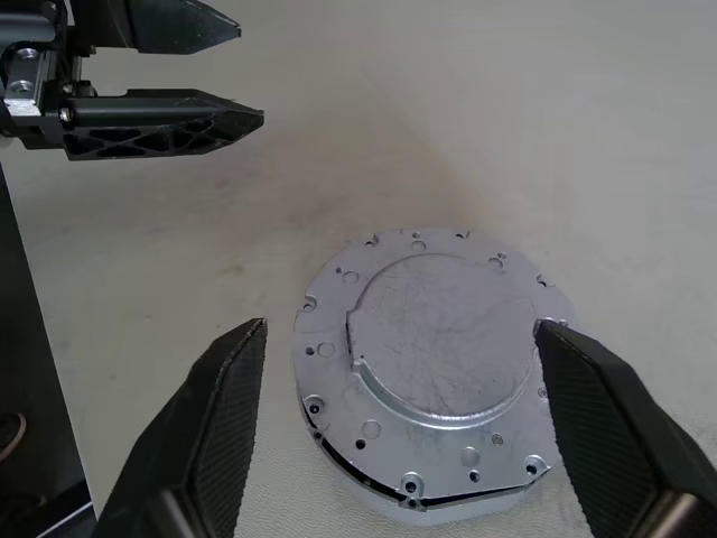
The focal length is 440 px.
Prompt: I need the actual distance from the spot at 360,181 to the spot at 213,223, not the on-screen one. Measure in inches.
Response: 3.3 inches

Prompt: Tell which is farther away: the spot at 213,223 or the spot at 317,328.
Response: The spot at 213,223

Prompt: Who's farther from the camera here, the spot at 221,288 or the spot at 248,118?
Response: The spot at 221,288

